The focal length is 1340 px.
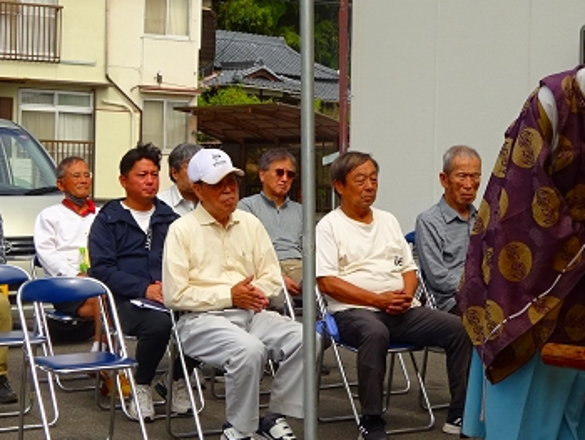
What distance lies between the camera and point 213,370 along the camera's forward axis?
7656 mm

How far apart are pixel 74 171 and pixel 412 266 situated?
9.38ft

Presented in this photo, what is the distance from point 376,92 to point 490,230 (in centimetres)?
659

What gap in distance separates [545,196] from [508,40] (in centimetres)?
523

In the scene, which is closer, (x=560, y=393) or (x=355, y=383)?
(x=560, y=393)

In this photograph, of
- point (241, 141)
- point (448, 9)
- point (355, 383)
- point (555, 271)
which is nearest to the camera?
point (555, 271)

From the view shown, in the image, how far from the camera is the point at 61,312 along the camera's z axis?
8.19m

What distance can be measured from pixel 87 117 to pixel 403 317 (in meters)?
26.3

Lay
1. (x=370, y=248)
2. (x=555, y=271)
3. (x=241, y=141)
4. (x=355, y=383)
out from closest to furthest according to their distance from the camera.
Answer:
(x=555, y=271) → (x=370, y=248) → (x=355, y=383) → (x=241, y=141)

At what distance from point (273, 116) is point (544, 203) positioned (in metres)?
20.2

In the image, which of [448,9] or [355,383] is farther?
[448,9]

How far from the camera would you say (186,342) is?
6.72 meters

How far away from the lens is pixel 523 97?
33.1 ft

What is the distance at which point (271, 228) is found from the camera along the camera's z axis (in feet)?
28.3

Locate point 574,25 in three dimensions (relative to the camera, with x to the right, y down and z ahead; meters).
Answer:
(2.04, -1.41, 9.68)

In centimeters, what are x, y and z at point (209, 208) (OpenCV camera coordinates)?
(-42, -6, 683)

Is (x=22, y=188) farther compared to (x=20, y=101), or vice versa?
(x=20, y=101)

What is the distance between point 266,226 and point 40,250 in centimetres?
152

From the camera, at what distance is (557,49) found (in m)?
9.84

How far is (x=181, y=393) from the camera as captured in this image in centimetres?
762

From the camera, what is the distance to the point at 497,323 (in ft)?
17.5

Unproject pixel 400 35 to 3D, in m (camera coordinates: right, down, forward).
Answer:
(0.93, -1.58, 11.50)

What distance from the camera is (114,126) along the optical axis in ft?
107
